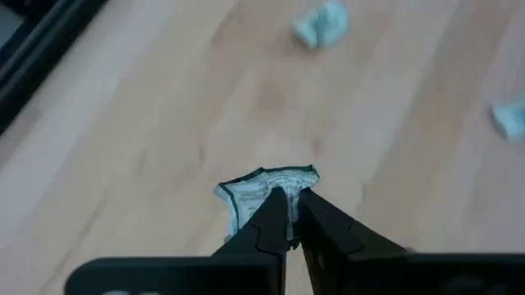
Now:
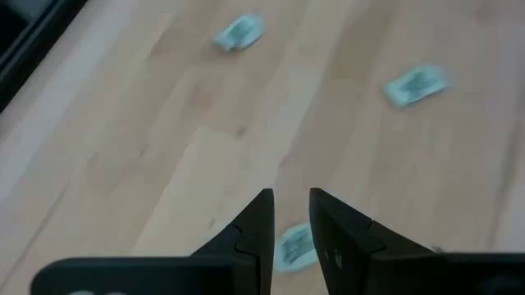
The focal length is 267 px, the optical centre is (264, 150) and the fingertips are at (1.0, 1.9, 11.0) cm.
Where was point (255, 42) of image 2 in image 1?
[339, 37]
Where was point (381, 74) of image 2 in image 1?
[491, 92]
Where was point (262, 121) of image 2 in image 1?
[343, 133]
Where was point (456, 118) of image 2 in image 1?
out of view
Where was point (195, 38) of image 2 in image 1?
[265, 26]
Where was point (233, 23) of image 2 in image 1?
[312, 11]
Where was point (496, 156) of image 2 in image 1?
out of view
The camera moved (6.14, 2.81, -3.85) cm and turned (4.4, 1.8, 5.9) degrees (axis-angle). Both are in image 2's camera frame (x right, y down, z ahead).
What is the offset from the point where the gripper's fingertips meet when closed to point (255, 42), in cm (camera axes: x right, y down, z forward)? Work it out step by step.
Match in image 1: (339, 37)
Lens distortion: small
With the camera's turn undone = (339, 37) rotated by (-4.4, -1.8, -5.9) degrees = (317, 55)
Shift in x = 317 - 255 = 62 px
Pixels from centre = 317 - 264 = 53 px
Depth = (focal length * move right - pixels from centre * move ahead) / shift = (267 * 6.14 - 53 * (-3.85)) / 62 = (1639.38 - (-204.05)) / 62 = 1843.43 / 62 = 29.7 cm
Right of the camera = (x - centre x) * depth / focal length = (255 - 264) * 29.7 / 267 = -1.0 cm
Down from the camera = (y - centre y) * depth / focal length = (42 - 150) * 29.7 / 267 = -12.0 cm
From the fingertips = (right, down, depth) - fingertips = (-1.0, -12.0, 29.7) - (1.0, 1.9, 11.0) = (-2.0, -13.9, 18.7) cm
Between the fingers? no
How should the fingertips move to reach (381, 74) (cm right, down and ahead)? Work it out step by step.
Match in image 1: (491, 92)
Lens distortion: small
With the camera's turn undone = (491, 92) rotated by (-4.4, -1.8, -5.9) degrees = (468, 93)
Shift in x = 468 - 381 = 87 px
Pixels from centre = 468 - 264 = 204 px
Depth = (focal length * move right - pixels from centre * move ahead) / shift = (267 * 6.14 - 204 * (-3.85)) / 87 = (1639.38 - (-785.4)) / 87 = 2424.78 / 87 = 27.9 cm
Right of the camera = (x - centre x) * depth / focal length = (381 - 264) * 27.9 / 267 = 12.2 cm
Down from the camera = (y - centre y) * depth / focal length = (74 - 150) * 27.9 / 267 = -7.9 cm
From the fingertips = (right, down, depth) - fingertips = (12.2, -7.9, 27.9) - (1.0, 1.9, 11.0) = (11.2, -9.8, 16.9) cm
Between the fingers? no
